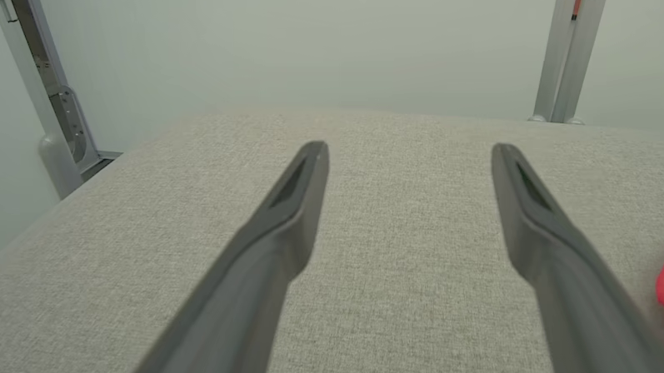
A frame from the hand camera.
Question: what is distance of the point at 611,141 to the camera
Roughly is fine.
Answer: About 15 inches from the camera.

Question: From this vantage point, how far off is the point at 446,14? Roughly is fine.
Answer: Approximately 26 inches.

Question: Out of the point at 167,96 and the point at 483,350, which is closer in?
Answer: The point at 483,350.

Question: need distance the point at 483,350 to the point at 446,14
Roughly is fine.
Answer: My estimate is 23 inches.

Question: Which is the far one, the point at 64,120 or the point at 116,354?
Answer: The point at 64,120 is deeper.

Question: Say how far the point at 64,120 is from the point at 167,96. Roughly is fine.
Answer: Around 10 inches.

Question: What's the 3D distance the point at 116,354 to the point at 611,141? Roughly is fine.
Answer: Straight line: 18 inches.

